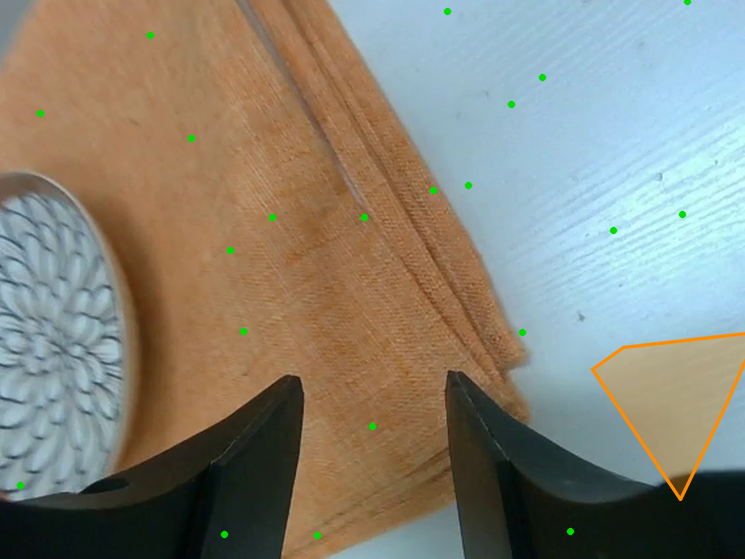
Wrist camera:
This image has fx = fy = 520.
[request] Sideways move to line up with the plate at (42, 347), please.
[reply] 215 mm left.
